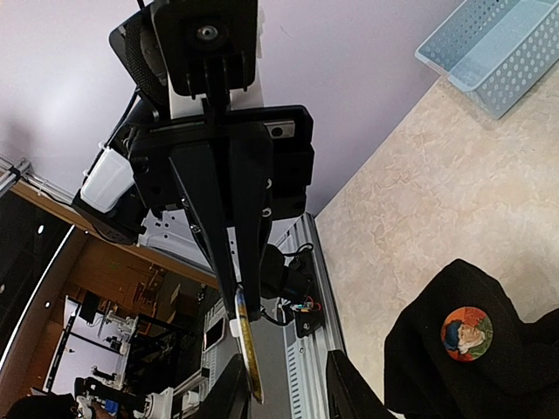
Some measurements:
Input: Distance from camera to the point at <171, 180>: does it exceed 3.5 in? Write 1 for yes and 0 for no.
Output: 1
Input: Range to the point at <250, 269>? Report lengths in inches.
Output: 4 in
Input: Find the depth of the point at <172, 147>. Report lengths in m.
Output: 0.13 m
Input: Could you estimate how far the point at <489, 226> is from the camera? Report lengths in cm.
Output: 31 cm
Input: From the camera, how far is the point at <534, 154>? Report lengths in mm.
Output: 283 mm
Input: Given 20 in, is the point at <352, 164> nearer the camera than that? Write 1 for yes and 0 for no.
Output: 0
